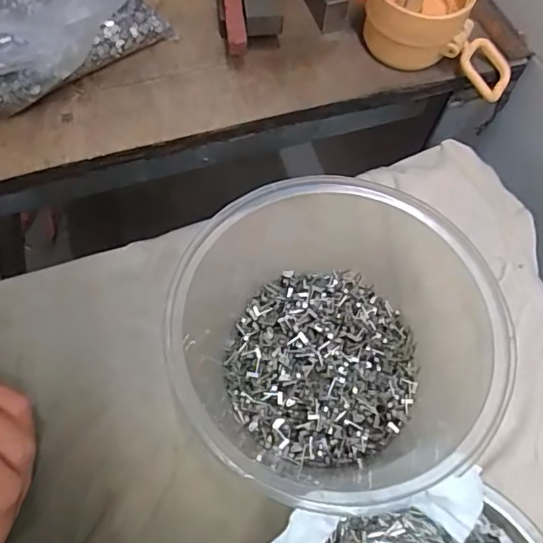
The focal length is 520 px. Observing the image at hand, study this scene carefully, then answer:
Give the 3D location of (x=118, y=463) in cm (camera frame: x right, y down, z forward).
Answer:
(-7.3, 9.1, 26.0)

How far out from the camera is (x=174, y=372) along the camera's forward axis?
20.8 cm

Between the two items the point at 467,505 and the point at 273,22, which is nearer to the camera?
the point at 467,505

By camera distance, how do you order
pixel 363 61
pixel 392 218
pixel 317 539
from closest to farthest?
pixel 317 539, pixel 392 218, pixel 363 61

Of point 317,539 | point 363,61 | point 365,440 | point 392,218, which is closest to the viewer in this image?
point 317,539

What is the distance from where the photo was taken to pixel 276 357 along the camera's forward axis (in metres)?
0.277

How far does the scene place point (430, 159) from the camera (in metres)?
0.344

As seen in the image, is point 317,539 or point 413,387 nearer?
point 317,539

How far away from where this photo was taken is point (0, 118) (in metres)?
0.313

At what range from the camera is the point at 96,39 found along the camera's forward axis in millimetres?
316

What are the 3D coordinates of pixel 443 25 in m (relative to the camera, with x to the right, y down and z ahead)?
(0.101, -0.145, 0.295)

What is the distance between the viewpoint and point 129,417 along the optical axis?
267 mm

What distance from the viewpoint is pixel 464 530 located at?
0.238 m

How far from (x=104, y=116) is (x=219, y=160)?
9.3 centimetres

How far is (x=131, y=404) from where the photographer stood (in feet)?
0.883

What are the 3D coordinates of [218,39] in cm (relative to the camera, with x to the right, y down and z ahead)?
(-3.7, -16.2, 34.9)

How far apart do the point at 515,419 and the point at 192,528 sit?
170 millimetres

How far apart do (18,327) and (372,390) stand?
0.643ft

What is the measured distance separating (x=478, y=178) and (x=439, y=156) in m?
0.029

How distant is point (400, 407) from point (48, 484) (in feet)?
0.568

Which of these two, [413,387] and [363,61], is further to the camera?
[363,61]

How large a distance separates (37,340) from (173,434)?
0.308 feet

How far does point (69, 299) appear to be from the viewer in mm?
305
